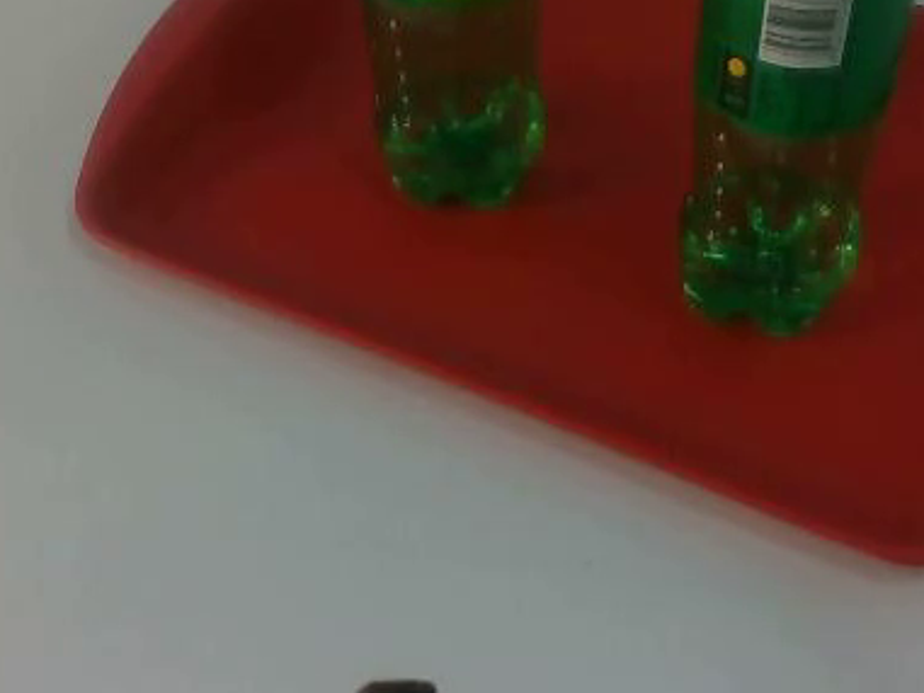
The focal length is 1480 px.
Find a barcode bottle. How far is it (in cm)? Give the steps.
Location: (796, 59)
Endpoints: (699, 36), (899, 54)
Apparent span = √((899 - 699)² + (54 - 36)²) = 201 px
Real span ≈ 5.7 cm
Depth = focal length × real span / apparent span = 1480 × 5.7 / 201 = 42.0 cm
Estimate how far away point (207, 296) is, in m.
0.534
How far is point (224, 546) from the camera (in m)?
0.467
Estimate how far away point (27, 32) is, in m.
0.639
